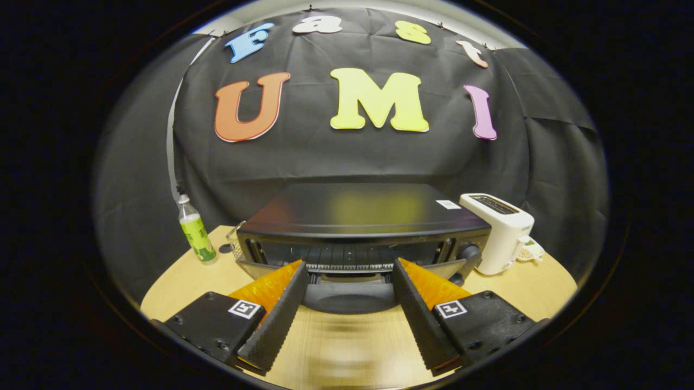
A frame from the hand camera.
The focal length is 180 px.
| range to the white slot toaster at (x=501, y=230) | 24 centimetres |
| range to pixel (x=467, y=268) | 19 centimetres |
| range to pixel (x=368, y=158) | 54 centimetres |
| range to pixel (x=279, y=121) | 50 centimetres |
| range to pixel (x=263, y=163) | 52 centimetres |
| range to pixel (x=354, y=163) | 54 centimetres |
